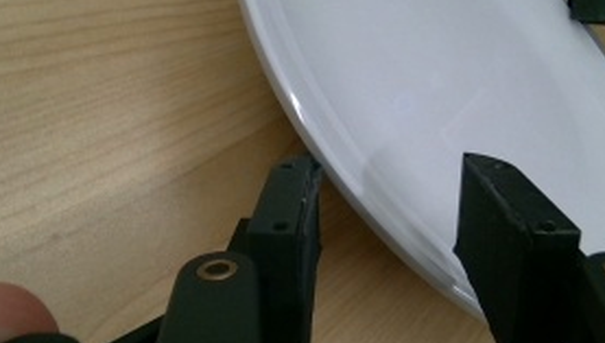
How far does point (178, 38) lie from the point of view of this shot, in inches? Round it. 6 inches
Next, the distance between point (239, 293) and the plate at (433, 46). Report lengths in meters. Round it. 0.15 meters
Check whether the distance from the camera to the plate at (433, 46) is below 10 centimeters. no
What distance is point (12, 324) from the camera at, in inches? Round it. 3 inches
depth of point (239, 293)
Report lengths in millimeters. 65 millimeters
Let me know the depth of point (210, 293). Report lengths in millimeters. 65 millimeters
